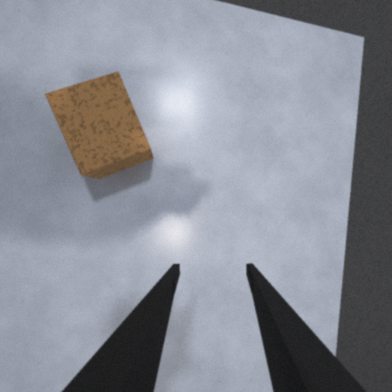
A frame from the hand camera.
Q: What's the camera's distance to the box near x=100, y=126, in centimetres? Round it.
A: 22
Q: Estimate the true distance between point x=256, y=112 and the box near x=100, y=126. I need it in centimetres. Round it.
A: 18
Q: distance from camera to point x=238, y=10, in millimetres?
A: 302
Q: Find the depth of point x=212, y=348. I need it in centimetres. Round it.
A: 30
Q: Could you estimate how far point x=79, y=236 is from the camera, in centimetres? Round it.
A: 28
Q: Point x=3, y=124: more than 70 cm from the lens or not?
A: Nope
